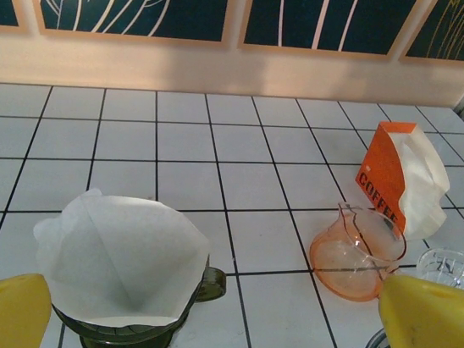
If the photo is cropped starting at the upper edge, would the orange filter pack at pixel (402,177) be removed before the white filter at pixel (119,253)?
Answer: yes
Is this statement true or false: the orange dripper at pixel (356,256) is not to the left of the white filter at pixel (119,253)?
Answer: true
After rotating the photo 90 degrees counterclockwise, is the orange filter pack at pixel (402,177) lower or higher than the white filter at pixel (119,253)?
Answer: higher
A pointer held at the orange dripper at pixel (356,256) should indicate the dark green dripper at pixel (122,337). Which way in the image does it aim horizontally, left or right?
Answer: left
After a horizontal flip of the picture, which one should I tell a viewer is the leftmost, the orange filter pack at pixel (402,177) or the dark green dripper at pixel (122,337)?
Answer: the orange filter pack
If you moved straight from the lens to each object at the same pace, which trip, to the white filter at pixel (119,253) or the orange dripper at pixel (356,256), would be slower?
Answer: the orange dripper
